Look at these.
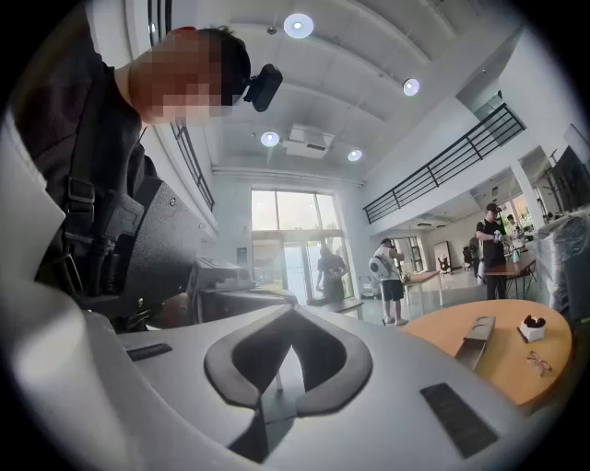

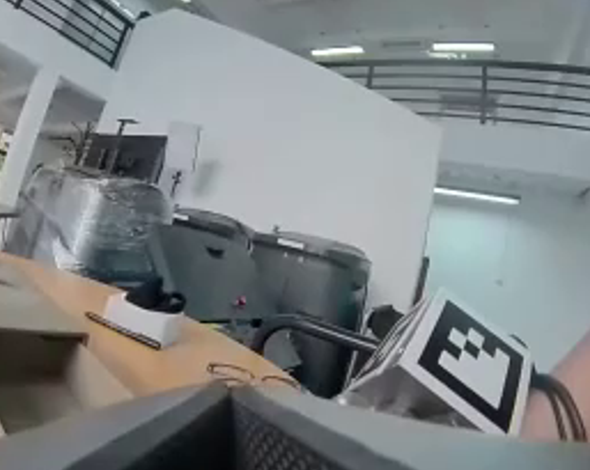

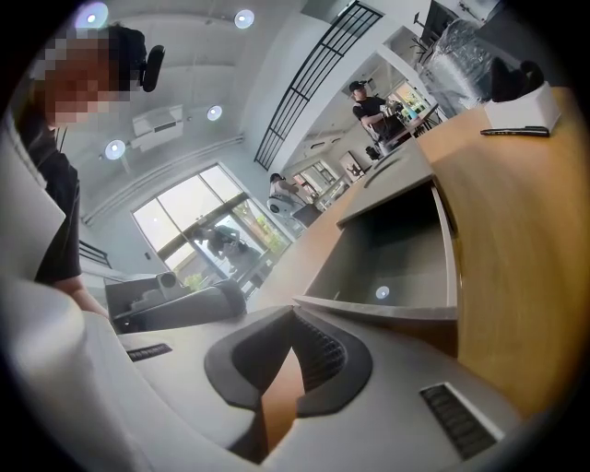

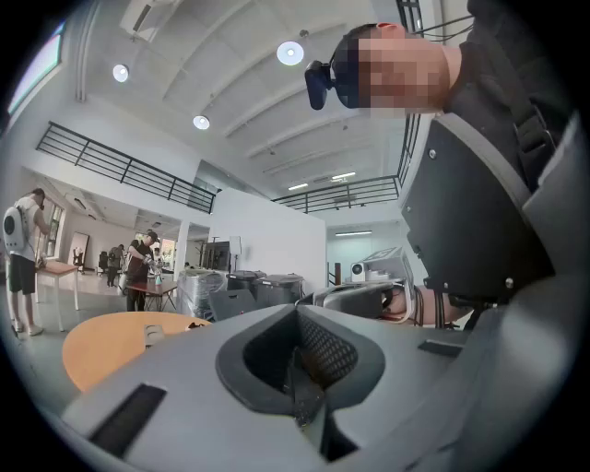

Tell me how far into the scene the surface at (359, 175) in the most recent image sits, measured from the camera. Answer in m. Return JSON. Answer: {"result_m": 7.50}
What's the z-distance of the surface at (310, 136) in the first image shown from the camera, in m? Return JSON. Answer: {"result_m": 4.43}
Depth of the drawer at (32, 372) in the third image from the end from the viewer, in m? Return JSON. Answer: {"result_m": 0.31}
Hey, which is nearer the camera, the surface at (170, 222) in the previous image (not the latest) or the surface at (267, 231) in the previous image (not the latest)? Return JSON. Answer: {"result": "surface at (170, 222) in the previous image (not the latest)"}
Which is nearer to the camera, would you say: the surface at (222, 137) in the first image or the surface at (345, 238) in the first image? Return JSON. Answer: {"result": "surface at (222, 137) in the first image"}
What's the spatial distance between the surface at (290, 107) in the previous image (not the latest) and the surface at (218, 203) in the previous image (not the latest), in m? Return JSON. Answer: {"result_m": 4.56}
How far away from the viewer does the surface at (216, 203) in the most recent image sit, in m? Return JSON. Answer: {"result_m": 5.43}
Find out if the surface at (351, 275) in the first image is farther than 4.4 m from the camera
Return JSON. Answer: {"result": true}
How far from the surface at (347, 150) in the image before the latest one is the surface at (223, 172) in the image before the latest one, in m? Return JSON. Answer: {"result_m": 7.42}
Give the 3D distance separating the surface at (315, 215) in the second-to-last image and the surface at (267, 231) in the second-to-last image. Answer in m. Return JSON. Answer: {"result_m": 3.42}
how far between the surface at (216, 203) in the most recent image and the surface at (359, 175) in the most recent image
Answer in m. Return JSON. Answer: {"result_m": 7.82}
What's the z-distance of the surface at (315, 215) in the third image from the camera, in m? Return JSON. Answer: {"result_m": 2.87}
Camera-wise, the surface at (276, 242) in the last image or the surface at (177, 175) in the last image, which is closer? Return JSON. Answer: {"result": "surface at (276, 242) in the last image"}
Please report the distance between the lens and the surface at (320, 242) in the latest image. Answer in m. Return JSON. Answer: {"result_m": 3.01}
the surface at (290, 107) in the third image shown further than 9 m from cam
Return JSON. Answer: {"result": false}
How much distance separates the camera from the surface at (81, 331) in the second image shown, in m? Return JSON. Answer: {"result_m": 0.33}
